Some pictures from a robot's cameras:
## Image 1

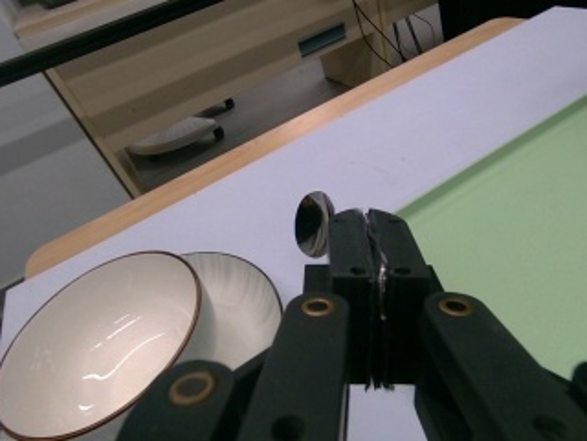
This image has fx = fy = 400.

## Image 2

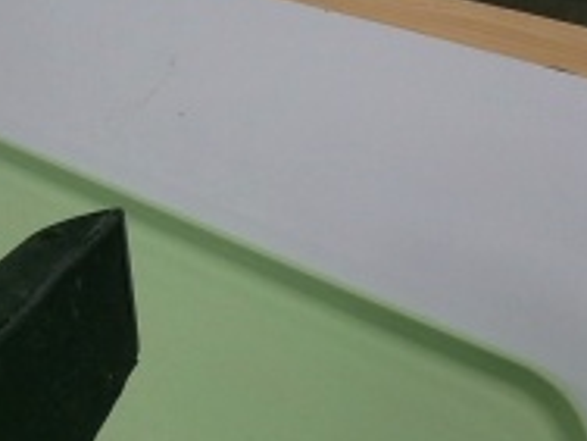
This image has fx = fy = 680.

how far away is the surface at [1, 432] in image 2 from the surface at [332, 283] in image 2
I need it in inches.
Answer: 8in
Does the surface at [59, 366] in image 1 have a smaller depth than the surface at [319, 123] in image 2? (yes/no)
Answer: yes
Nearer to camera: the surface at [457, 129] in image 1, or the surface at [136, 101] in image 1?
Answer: the surface at [457, 129] in image 1
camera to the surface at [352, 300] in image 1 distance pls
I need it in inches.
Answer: 3in
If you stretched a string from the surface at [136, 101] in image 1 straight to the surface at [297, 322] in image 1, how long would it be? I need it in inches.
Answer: 56in
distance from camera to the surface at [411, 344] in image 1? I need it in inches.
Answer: 3in
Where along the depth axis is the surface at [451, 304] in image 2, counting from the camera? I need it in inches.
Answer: 10in
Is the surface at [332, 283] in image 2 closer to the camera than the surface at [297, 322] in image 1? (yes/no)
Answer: no
